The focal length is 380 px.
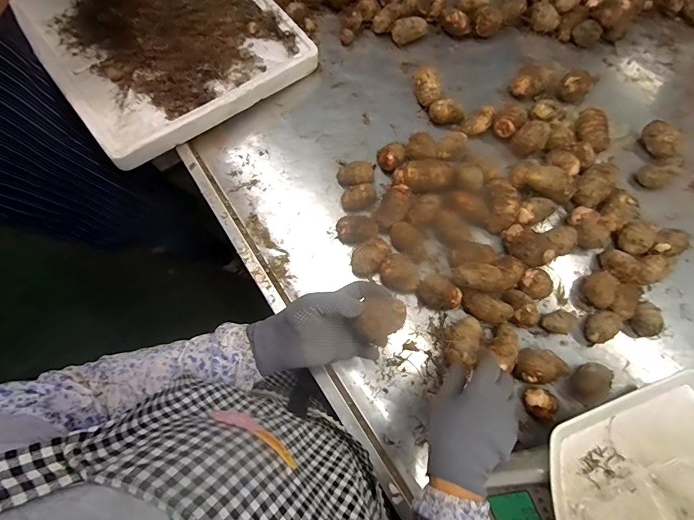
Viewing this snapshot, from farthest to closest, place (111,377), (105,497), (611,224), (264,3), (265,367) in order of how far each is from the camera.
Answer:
(264,3) → (611,224) → (265,367) → (111,377) → (105,497)

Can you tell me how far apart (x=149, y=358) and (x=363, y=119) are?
497 millimetres

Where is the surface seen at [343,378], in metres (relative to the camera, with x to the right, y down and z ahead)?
(-0.005, 0.167, 0.539)

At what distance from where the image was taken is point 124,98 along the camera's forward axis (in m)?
0.62

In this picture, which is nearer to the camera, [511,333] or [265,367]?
[265,367]

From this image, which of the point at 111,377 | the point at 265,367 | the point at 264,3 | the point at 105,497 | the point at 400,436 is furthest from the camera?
the point at 264,3

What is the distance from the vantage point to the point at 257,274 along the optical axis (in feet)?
1.81

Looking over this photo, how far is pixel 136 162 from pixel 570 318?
68.7 centimetres

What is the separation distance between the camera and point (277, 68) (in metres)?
0.64

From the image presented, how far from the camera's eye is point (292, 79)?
0.67 meters

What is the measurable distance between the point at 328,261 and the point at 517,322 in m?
0.29

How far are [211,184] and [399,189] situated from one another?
296 mm

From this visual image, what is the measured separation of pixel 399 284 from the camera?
550mm

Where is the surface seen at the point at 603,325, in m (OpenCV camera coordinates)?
(0.361, 0.093, 0.539)

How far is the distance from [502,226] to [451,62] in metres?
0.34

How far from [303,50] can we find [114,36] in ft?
1.05

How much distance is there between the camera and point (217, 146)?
0.65 meters

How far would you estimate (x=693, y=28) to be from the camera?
76.4 centimetres

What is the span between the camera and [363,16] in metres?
0.70

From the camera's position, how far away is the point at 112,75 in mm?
641

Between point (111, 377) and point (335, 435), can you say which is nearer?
point (111, 377)

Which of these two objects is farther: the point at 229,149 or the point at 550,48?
the point at 550,48

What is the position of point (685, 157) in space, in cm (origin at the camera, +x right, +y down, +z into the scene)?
(59.9, -18.1, 67.6)
